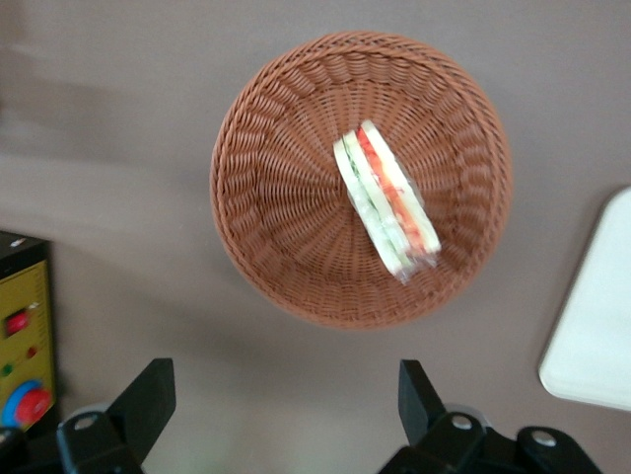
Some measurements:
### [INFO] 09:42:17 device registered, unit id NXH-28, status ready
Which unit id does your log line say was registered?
The log line gives the unit id as NXH-28.

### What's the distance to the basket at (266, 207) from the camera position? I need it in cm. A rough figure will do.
It's about 43 centimeters away.

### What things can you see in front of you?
I can see a brown wicker basket with a wrapped sandwich in it, a white object with rounded corners, a yellow and black box with a red button, and my black gripper fingers.

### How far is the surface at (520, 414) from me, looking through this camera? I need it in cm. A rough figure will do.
It's roughly 50 centimeters from the lens.

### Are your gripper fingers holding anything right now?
No, my gripper fingers are open and empty.

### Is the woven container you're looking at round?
Yes, it's round.

